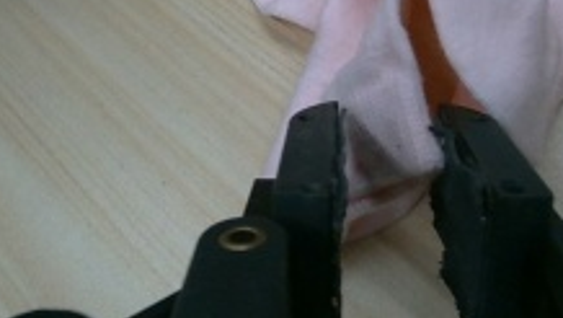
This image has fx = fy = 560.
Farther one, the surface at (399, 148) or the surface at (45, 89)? the surface at (45, 89)
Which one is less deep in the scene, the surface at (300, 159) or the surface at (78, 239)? the surface at (300, 159)
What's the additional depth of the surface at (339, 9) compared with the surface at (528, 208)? 7.2 cm
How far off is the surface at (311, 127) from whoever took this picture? 9.1 cm
